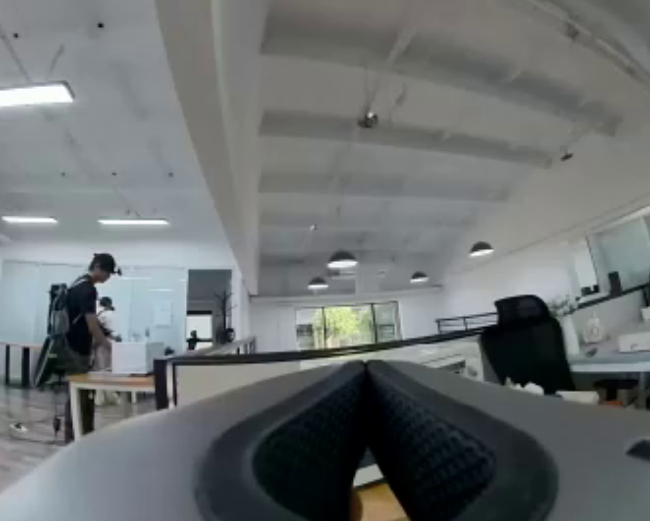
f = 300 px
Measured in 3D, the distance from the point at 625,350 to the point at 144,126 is 480 centimeters.
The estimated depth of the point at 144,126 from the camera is 321 centimeters.
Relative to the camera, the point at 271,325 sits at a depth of 577 centimeters.
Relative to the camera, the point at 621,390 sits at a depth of 97 centimeters.
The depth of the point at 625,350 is 103 centimeters.
